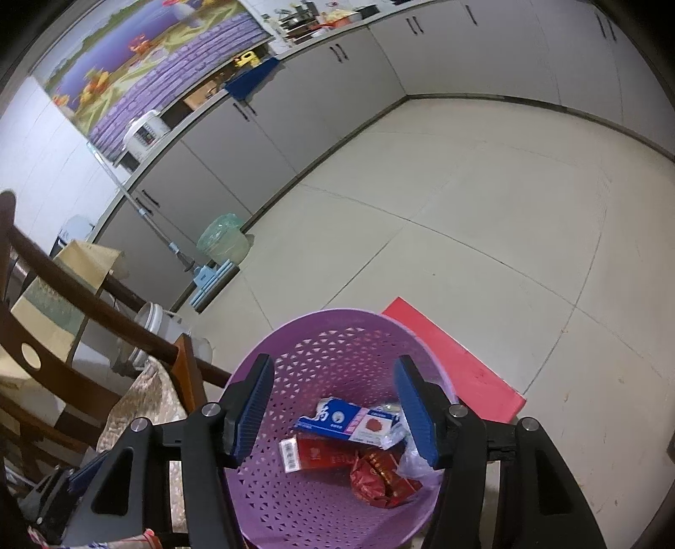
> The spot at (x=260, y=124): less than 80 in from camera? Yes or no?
Yes
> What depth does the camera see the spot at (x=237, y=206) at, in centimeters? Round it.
141
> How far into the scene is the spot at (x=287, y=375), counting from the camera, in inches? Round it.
11
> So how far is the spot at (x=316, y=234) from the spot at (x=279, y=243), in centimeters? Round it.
22
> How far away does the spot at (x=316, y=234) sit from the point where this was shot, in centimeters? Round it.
110
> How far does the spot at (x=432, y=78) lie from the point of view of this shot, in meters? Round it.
1.24
